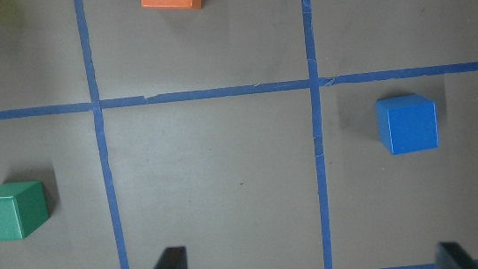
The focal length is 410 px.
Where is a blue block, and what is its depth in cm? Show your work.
Location: (406, 119)
Edge pixels: (403, 96), (412, 151)
Apparent span = sqrt((412 - 403)**2 + (151 - 96)**2) = 56 px
Real span ~ 6.1 cm
Distance = focal length * real span / apparent span = 410 * 6.1 / 56 = 44.7 cm
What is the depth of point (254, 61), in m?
0.45
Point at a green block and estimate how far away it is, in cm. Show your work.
Location: (22, 212)
Edge pixels: (21, 183), (21, 238)
Apparent span = 238 - 183 = 55 px
Real span ~ 6.1 cm
Distance = focal length * real span / apparent span = 410 * 6.1 / 55 = 45.5 cm
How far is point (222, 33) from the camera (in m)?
0.44
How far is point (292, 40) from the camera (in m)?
0.45
